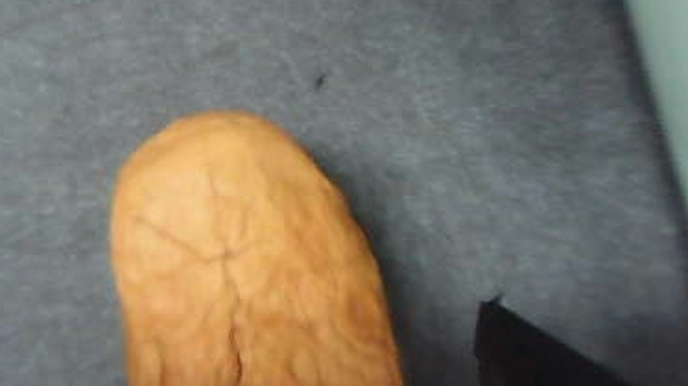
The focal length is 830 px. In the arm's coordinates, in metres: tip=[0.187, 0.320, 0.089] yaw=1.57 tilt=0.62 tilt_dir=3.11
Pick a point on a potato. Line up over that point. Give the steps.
Potato: pixel (266, 381)
Spot straight below the gripper: (227, 334)
Gap right in the image ~ 0.006 m
Gap up in the image ~ -0.007 m
Image right, in the arm's axes = (cos(yaw), sin(yaw)) = (cos(1.57), sin(1.57)) = (0.001, 1.000)
Image up, in the arm's axes = (-sin(yaw), cos(yaw)) = (-1.000, 0.001)
Move = gap right * image right + gap up * image up = 0.006 * (0.001, 1.000) + (-0.007) * (-1.000, 0.001) = (0.007, 0.006) m
Target = tip + move = (0.187, 0.320) + (0.007, 0.006) = (0.194, 0.326) m
Length of the move = sqrt(0.007**2 + 0.006**2) = 0.009 m
Already lined up (within 0.02 m)? 0.009 < 0.02, so yes
